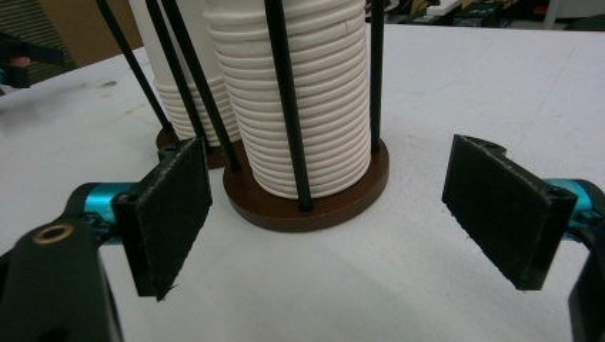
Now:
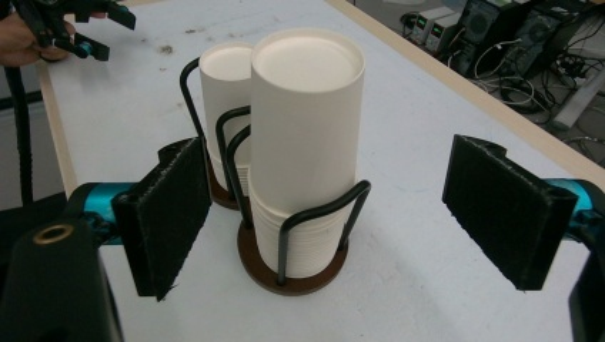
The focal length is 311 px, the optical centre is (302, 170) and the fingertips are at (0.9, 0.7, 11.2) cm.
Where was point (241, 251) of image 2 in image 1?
[233, 196]
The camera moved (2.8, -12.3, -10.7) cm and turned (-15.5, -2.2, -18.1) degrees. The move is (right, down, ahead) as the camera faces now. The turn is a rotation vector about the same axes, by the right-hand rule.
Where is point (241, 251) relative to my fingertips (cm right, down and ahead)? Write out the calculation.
Same point in image 1: (233, 196)
Lens distortion: small
Without the rotation = (233, 196) rotated by (15.5, 2.2, 18.1) degrees = (253, 91)
Shift in y = 91 - 251 = -160 px
Pixels from centre = 91 - 170 = -79 px
Depth = (focal length * move down - pixels from centre * move ahead) / shift = (311 * (-12.3) - (-79) * (-10.7)) / (-160) = (-3825.3 - 845.3) / (-160) = -4670.6 / (-160) = 29.2 cm
Right of the camera = (x - centre x) * depth / focal length = (241 - 302) * 29.2 / 311 = -5.7 cm
Down from the camera = (y - centre y) * depth / focal length = (251 - 170) * 29.2 / 311 = 7.6 cm
Offset = (right, down, depth) - fingertips = (-5.7, 7.6, 29.2) - (0.9, 0.7, 11.2) = (-6.6, 6.9, 18.0) cm
Would closing now pinch that exact spot? no
